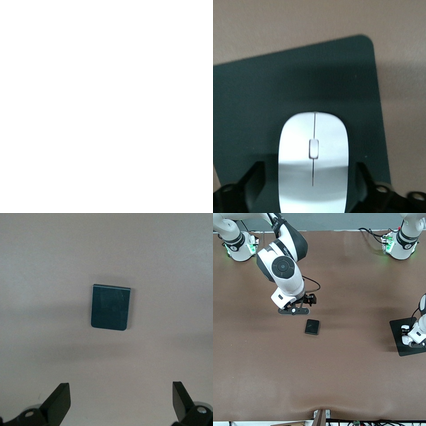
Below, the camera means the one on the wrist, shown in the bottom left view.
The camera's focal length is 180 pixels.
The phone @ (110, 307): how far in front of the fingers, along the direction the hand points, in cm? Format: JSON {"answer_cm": 18.2}
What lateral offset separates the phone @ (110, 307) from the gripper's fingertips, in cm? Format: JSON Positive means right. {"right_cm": -3.0}
